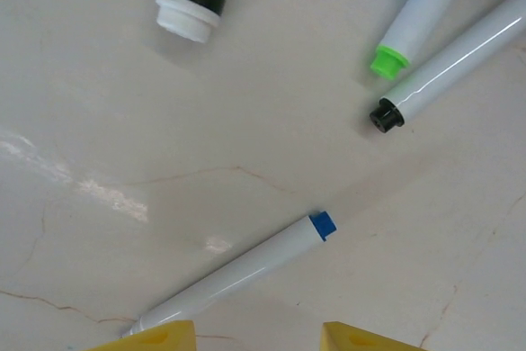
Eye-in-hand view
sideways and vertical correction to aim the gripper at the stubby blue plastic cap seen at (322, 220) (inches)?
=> Move 0.8in right and 0.7in up to align with the stubby blue plastic cap seen at (322, 220).
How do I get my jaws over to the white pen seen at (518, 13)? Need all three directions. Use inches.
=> Estimate: 2.7in right, 3.0in up and 1.5in forward.
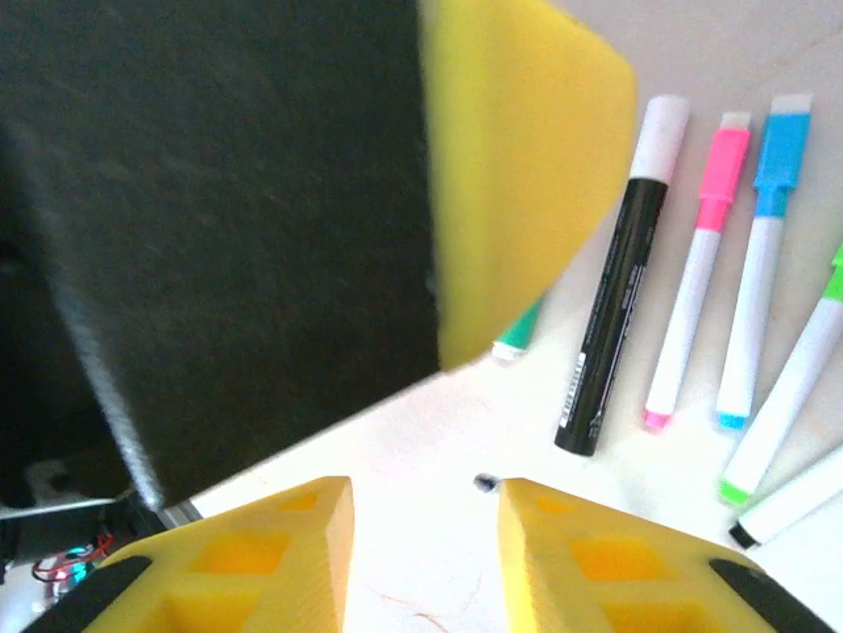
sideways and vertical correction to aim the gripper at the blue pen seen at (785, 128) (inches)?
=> Move 4.7in right and 2.0in up to align with the blue pen seen at (785, 128).
